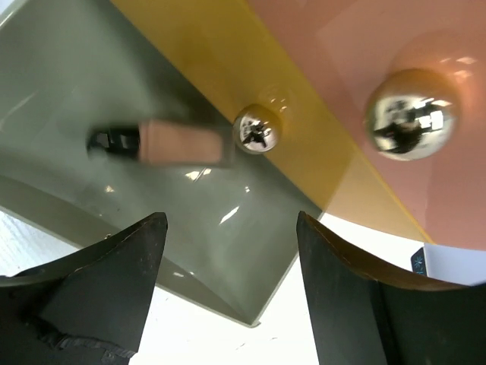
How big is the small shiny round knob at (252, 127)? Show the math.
Physical size ≈ 2.2 cm
Opposite edges: (236, 118), (277, 142)
Size in the image = sqrt((277 - 236)^2 + (142 - 118)^2) = 48 px
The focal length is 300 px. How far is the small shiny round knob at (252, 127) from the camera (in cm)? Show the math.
Depth = focal length * physical size / size in the image = 300 * 2.2 / 48 = 13.8 cm
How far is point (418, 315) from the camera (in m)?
0.05
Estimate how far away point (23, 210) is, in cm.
14.9
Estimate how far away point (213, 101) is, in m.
0.16
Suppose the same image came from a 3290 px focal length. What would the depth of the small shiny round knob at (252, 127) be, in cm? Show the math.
Depth = focal length * physical size / size in the image = 3290 * 2.2 / 48 = 150.8 cm
